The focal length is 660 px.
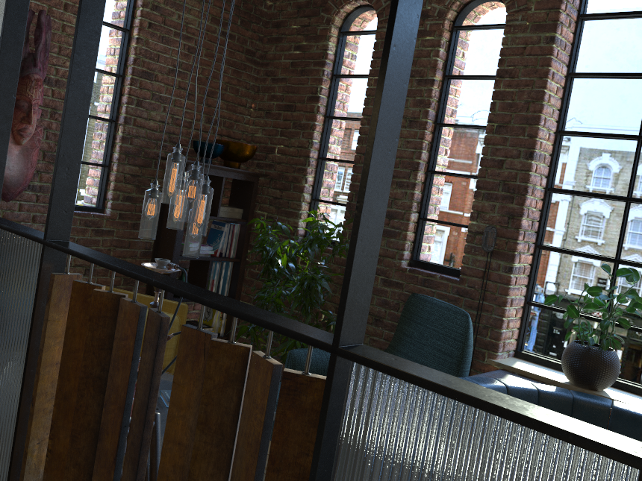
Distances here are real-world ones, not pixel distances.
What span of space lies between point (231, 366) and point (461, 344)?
2823mm

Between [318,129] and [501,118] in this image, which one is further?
[318,129]

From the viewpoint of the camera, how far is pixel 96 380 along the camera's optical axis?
114 centimetres

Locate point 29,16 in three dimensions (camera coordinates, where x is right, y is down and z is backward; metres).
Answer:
(-1.68, -1.29, -3.65)

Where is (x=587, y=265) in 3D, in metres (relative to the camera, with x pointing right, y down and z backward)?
(1.51, 0.14, -3.84)

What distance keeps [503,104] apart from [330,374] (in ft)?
11.1

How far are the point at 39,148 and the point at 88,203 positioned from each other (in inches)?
23.7

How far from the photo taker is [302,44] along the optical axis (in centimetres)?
489

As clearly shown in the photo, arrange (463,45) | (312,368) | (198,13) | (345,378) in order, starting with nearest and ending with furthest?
(345,378) < (312,368) < (463,45) < (198,13)

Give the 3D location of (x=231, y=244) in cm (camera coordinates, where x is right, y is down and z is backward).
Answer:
(-67, 3, -489)

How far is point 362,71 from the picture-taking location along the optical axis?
4709 millimetres

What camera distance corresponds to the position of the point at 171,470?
99cm

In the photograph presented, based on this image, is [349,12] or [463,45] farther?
[349,12]

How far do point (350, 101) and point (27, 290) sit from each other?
3.69 m

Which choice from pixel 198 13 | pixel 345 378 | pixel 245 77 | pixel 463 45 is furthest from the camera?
pixel 245 77

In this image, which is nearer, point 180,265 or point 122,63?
point 122,63

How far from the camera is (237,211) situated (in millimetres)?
4893

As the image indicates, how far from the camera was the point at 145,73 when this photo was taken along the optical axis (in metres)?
4.39

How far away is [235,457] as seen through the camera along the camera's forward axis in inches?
36.2

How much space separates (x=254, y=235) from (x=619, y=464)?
4573 mm

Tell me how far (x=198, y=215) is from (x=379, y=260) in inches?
69.6

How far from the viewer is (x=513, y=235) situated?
3812 millimetres

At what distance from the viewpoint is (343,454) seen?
82 cm
